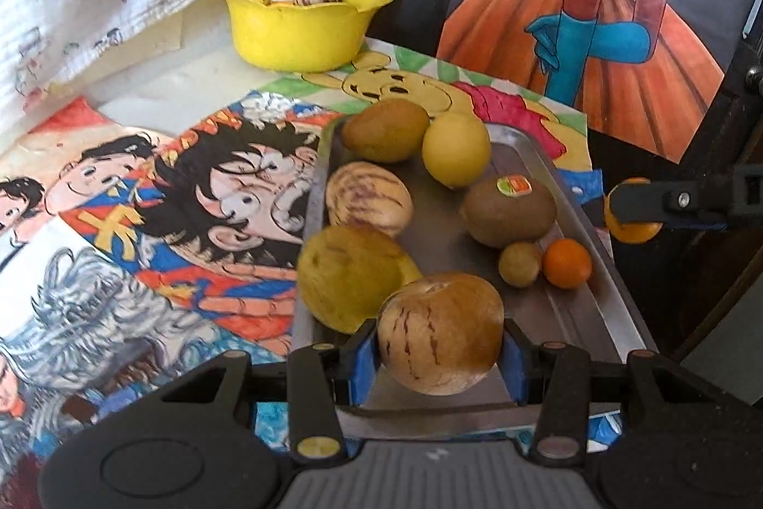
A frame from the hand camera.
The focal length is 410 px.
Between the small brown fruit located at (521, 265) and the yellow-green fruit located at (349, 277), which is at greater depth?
Of the small brown fruit located at (521, 265) and the yellow-green fruit located at (349, 277), the one farther from the camera is the small brown fruit.
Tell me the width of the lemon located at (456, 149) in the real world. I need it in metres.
A gripper closing on the lemon located at (456, 149) needs an opening of about 0.053 metres.
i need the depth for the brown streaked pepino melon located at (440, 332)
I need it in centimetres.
The depth of the brown streaked pepino melon located at (440, 332) is 11.8 centimetres.
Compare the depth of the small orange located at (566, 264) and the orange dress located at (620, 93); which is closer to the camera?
In the depth comparison of the small orange located at (566, 264) and the orange dress located at (620, 93), the closer one is the small orange.
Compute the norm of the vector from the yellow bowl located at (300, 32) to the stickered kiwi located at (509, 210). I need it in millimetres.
Taking depth into account, the yellow bowl located at (300, 32) and the stickered kiwi located at (509, 210) are 313 millimetres apart.
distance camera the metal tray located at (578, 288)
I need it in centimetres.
The estimated depth of the metal tray located at (578, 288) from the camera is 26.6 centimetres.
